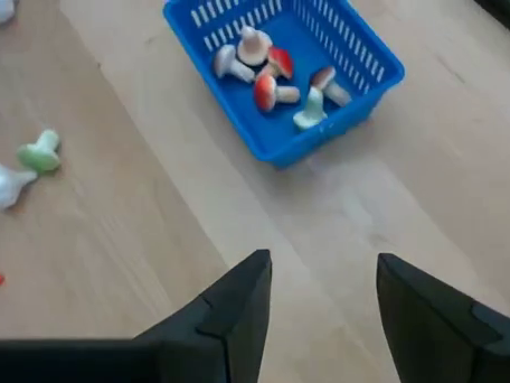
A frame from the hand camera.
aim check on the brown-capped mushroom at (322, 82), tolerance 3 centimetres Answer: Nope.
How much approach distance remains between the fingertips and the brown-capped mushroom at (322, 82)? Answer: 19 centimetres.
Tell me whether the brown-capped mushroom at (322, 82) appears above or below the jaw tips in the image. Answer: Above.
